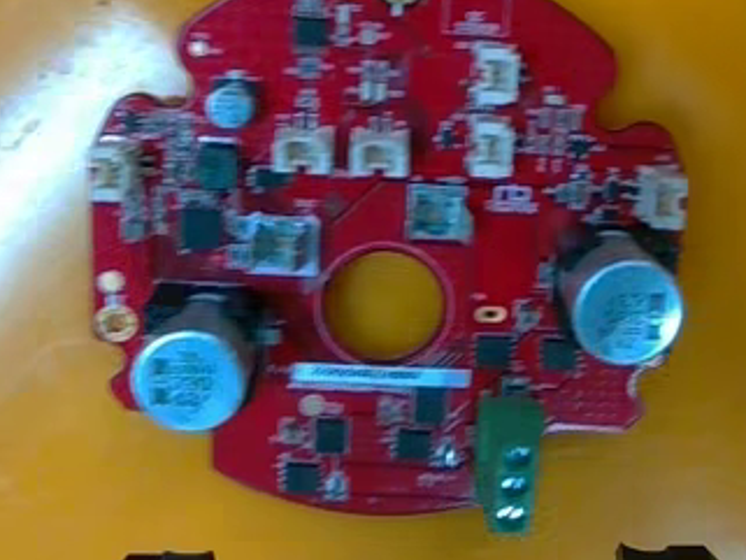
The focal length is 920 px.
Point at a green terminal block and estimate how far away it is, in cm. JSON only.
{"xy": [505, 463], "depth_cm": 13.6}
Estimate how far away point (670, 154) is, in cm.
13.9
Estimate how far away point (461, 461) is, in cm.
14.8
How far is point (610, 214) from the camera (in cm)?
14.0
